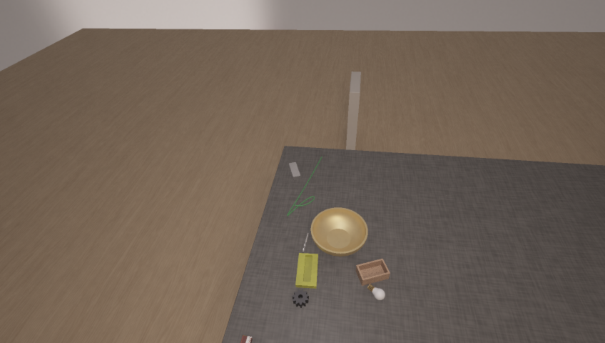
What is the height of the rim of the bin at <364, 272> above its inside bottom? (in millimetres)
23
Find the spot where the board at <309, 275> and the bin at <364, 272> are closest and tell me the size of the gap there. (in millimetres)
98
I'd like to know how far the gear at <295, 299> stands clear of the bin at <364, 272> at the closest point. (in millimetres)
135
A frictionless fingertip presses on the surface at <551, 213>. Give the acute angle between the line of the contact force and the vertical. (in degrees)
0
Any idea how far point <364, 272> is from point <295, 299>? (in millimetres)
188
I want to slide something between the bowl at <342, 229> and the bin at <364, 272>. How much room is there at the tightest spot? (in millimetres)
31
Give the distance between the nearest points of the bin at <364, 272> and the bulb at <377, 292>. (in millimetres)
8
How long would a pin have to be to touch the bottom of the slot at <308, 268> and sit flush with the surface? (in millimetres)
8
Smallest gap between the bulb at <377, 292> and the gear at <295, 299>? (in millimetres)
144
